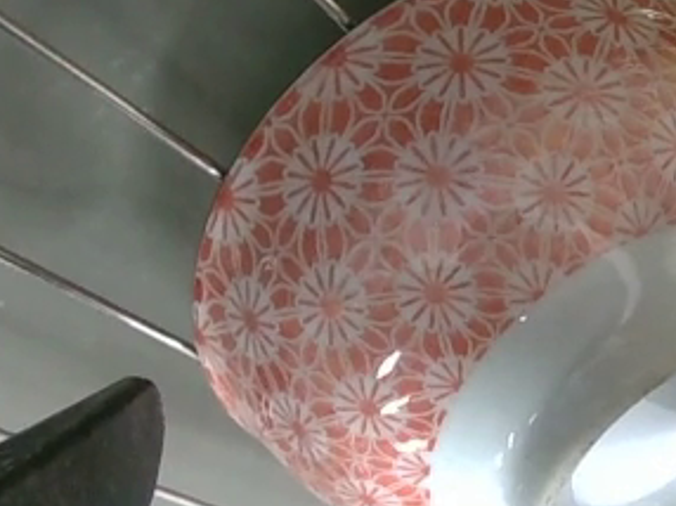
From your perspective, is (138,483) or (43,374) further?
(43,374)

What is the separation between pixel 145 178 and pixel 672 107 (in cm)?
9.4

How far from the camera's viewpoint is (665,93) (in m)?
0.14

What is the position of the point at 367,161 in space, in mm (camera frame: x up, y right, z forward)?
(13, 5, 137)

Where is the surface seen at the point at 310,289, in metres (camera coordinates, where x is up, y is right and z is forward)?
(-0.005, -0.004, 0.139)

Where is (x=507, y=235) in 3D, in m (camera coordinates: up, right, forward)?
(0.003, 0.024, 0.131)

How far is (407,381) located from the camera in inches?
5.33

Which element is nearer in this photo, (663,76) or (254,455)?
(663,76)

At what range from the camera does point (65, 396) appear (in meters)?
0.20

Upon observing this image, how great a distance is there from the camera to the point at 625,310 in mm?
130

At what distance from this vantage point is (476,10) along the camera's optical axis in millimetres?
140

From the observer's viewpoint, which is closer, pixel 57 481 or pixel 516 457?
pixel 57 481

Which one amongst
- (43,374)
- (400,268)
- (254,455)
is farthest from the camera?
(254,455)

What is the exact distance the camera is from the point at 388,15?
143mm

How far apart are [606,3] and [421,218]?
0.05 meters

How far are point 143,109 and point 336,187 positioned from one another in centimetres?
4.6

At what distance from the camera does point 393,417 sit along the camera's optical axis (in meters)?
0.14

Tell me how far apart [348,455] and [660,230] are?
0.193 ft

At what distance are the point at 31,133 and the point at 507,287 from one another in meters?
0.09

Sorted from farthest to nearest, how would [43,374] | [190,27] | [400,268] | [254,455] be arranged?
[254,455]
[43,374]
[190,27]
[400,268]

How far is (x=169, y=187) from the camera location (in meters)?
0.18

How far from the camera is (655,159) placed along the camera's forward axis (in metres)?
0.13
